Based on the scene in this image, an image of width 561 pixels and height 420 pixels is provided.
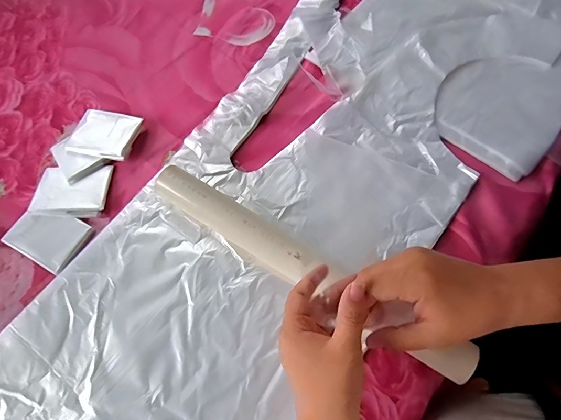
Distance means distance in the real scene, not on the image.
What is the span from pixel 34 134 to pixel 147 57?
183mm

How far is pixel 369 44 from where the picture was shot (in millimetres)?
477

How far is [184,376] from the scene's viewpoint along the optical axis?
1.160 feet

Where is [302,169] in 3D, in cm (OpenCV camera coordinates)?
(2.6, -4.7, 42.2)

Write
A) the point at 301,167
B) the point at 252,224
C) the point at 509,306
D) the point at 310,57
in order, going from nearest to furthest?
the point at 509,306, the point at 252,224, the point at 301,167, the point at 310,57

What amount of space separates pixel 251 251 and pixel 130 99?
11.02 inches

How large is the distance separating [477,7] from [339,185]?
13.20 inches

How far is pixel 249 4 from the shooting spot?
0.532 meters

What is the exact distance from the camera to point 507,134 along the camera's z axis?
0.425m

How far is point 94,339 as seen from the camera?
368 mm

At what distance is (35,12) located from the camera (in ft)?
1.794

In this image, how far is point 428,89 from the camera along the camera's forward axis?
44.6cm

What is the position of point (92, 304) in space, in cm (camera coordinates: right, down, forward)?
(-20.1, 10.0, 38.0)

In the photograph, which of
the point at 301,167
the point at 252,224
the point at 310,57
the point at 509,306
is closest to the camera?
the point at 509,306

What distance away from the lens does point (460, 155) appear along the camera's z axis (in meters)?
0.422

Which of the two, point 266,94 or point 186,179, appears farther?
point 266,94

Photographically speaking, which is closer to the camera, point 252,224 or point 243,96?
point 252,224

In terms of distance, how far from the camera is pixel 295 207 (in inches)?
16.14

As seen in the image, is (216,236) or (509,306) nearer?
(509,306)

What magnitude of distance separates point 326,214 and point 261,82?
0.187 m

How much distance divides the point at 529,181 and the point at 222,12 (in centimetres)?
47.0

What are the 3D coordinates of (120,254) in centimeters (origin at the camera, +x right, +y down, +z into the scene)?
(-17.8, 4.9, 39.7)

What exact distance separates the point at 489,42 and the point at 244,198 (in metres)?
0.383
